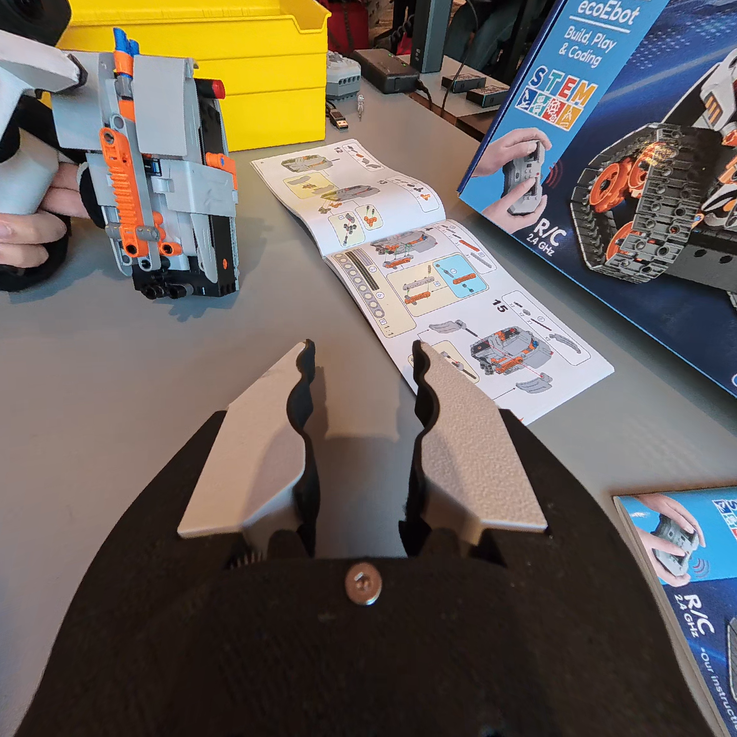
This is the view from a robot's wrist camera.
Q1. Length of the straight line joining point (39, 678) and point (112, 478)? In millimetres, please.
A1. 72

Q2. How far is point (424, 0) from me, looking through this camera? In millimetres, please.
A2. 457

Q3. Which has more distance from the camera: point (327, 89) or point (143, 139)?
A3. point (327, 89)

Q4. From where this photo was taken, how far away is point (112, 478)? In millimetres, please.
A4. 155

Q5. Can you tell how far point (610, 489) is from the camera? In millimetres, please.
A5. 161

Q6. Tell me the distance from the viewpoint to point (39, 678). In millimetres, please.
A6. 115

